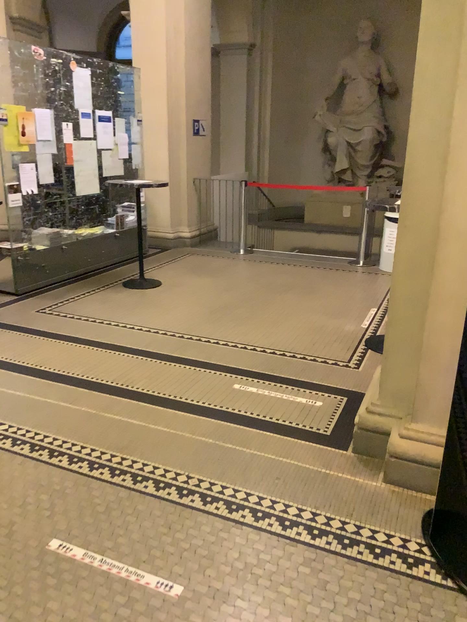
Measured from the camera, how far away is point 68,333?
4242 mm

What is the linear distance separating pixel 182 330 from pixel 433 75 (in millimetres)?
2766

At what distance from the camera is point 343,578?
189 centimetres

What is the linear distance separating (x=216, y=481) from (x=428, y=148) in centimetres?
177

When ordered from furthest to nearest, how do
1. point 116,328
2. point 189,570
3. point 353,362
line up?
1. point 116,328
2. point 353,362
3. point 189,570

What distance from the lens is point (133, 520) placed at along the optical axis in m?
2.17

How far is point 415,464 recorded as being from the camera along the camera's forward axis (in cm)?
236

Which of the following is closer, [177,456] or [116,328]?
[177,456]

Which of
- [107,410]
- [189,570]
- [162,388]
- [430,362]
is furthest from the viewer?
[162,388]

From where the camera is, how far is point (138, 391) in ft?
10.8

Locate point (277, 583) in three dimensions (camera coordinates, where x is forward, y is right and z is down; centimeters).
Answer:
(188, 16, 101)

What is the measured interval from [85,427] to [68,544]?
0.88 meters

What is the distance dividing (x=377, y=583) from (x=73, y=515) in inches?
48.9

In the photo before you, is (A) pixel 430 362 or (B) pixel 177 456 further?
(B) pixel 177 456

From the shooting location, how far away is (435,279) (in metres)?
2.29

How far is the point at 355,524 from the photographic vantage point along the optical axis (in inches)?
84.4

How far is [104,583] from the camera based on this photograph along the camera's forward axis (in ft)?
6.09

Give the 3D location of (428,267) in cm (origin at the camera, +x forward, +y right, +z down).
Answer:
(234, 88, -17)

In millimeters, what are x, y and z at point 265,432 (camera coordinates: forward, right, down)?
(2836, 179, 703)

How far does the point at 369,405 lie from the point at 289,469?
540mm

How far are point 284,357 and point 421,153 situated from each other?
6.39 feet

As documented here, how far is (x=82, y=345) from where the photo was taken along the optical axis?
13.2 ft

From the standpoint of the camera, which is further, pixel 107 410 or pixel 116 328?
pixel 116 328
